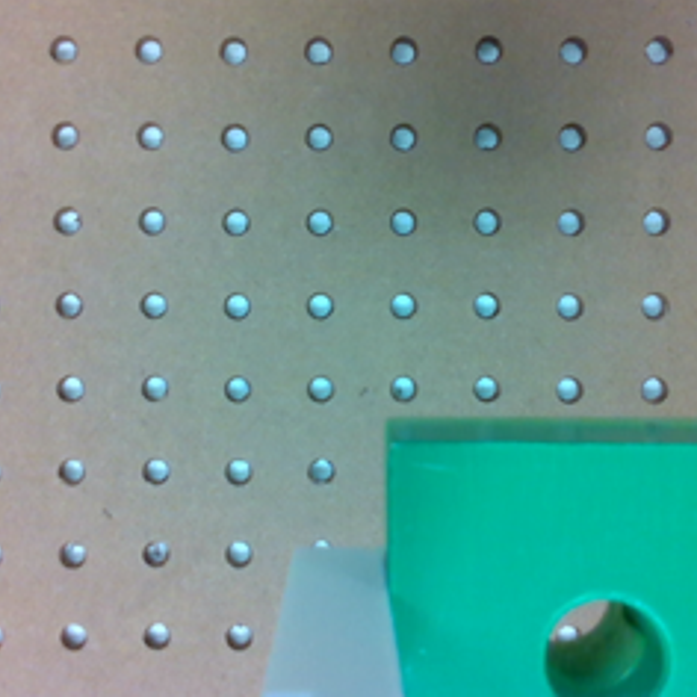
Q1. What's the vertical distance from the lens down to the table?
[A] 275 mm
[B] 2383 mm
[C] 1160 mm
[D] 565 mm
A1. A

